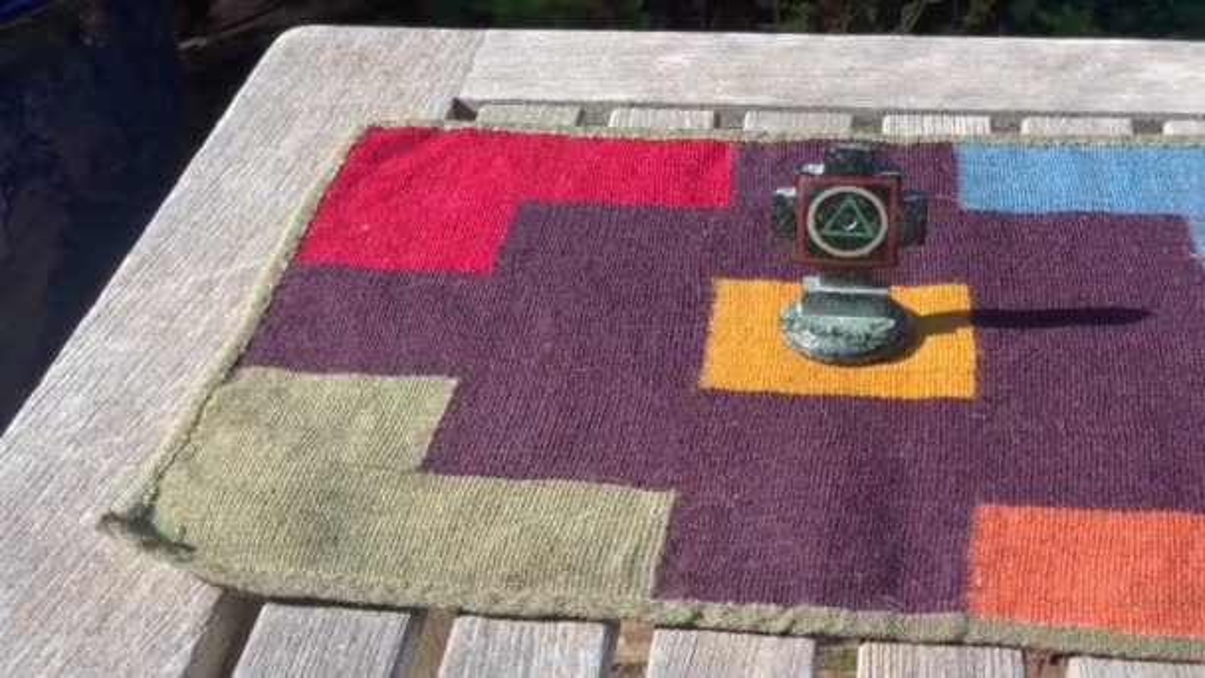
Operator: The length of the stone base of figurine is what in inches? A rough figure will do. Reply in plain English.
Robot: Tip to tip, the stone base of figurine measures about 2 in.
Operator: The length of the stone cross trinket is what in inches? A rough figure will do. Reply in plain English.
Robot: Tip to tip, the stone cross trinket measures about 3 in.
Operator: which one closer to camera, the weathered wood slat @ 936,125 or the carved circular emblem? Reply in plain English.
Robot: Of the carved circular emblem and the weathered wood slat @ 936,125, the one nearer the lens is the carved circular emblem.
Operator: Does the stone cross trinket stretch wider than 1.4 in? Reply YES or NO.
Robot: YES
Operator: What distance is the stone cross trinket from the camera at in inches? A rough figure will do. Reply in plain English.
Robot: Looking through the camera, the stone cross trinket is about 43 in away.
